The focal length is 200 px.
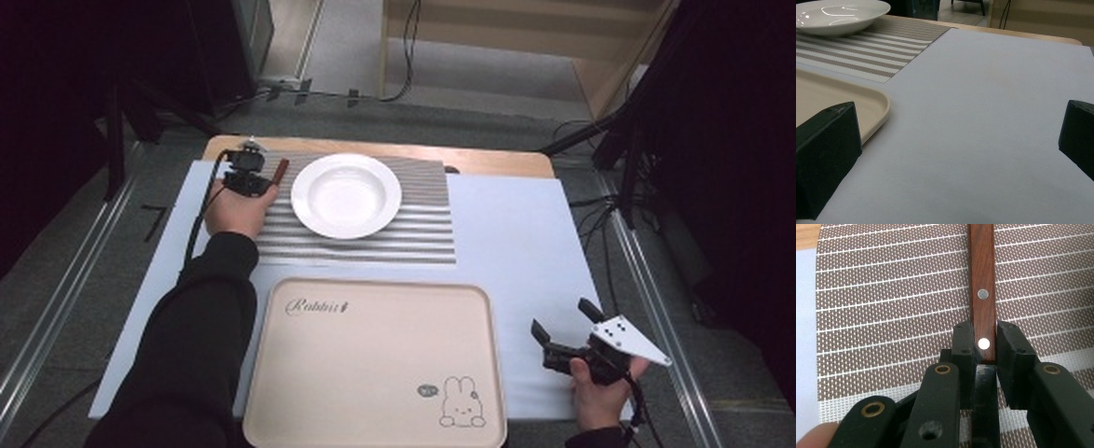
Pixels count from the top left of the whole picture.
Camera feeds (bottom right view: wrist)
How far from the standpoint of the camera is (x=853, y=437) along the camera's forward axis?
2.03 inches

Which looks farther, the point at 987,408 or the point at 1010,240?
the point at 1010,240

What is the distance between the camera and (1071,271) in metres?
0.124

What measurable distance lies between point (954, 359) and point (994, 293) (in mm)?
44

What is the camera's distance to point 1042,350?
11.2 centimetres

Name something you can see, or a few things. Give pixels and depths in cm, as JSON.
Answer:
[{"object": "wooden handle", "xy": [980, 280], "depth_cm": 10.0}]

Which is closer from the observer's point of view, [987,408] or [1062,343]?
[987,408]

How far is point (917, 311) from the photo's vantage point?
0.122 metres

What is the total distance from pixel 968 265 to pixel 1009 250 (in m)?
0.038

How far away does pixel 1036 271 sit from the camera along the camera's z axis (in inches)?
4.93

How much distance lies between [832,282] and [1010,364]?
0.117m

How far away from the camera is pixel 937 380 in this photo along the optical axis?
0.068 meters

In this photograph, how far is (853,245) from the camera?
0.450 feet

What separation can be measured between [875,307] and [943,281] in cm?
4.4

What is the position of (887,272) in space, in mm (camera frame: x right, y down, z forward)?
(-36, -40, 130)

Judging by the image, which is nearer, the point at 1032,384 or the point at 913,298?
the point at 1032,384

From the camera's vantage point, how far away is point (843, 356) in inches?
4.64

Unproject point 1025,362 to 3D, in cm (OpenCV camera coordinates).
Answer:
(3.0, 1.0, 7.3)
